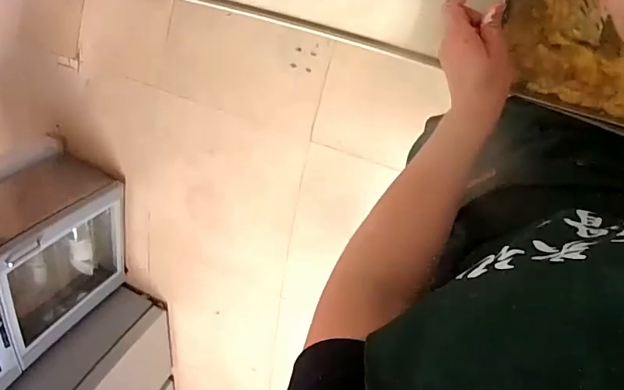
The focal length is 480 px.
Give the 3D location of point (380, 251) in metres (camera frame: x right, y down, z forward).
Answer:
(0.053, 0.044, 0.369)

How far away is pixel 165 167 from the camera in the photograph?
171.4 cm

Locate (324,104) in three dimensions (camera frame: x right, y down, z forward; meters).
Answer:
(0.033, -0.266, 1.413)

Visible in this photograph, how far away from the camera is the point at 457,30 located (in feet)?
1.355

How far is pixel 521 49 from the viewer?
452mm

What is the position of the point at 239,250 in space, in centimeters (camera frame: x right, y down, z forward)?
(-27.0, 20.0, 173.0)

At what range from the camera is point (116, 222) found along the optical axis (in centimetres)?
178.9

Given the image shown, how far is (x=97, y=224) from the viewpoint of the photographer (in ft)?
5.741

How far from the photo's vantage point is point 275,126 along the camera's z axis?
1.482 m

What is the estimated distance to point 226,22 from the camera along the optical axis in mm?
1412

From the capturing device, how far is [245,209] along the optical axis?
1.655 metres

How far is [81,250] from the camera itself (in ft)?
5.770
